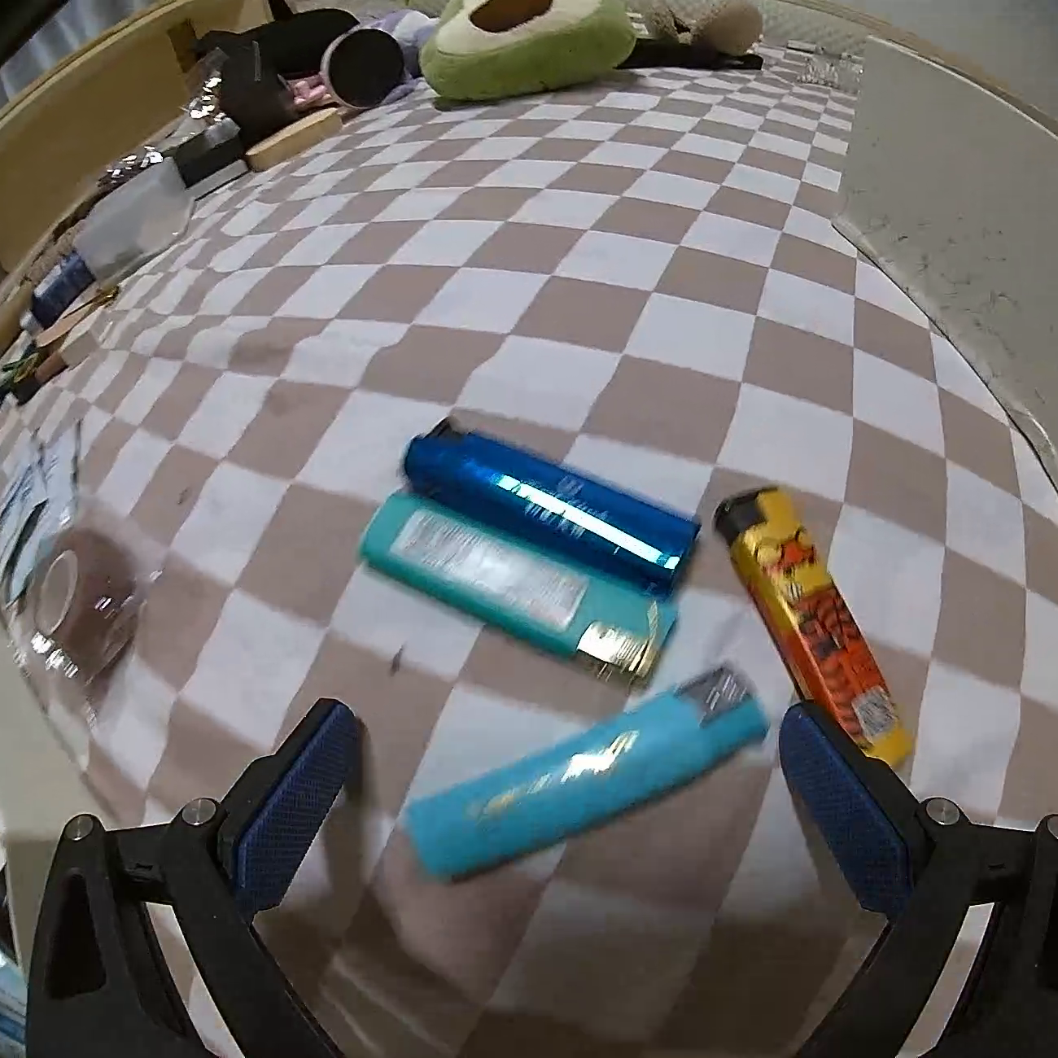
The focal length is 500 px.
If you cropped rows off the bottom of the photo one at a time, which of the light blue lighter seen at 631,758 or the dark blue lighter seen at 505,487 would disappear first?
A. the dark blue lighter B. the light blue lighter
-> B
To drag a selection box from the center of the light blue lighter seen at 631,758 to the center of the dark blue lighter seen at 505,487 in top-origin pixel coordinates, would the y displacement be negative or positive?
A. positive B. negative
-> B
